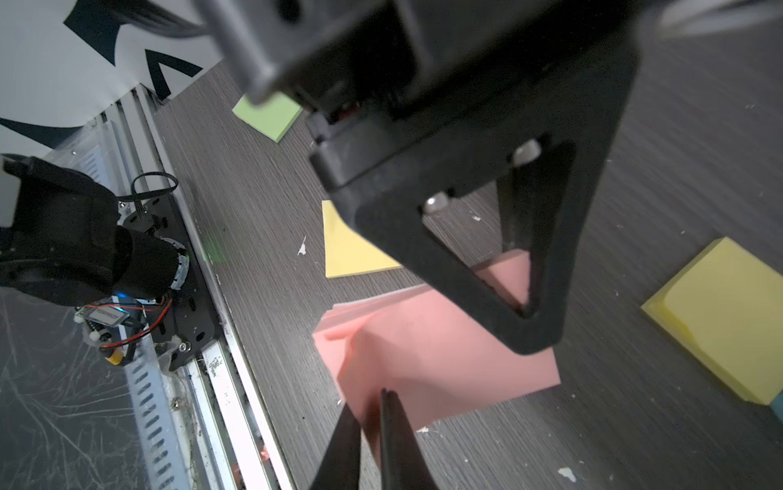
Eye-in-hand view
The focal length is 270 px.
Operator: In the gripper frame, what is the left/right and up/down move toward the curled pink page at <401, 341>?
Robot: 0.007 m to the right and 0.022 m up
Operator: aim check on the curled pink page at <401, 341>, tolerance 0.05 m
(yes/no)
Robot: Yes
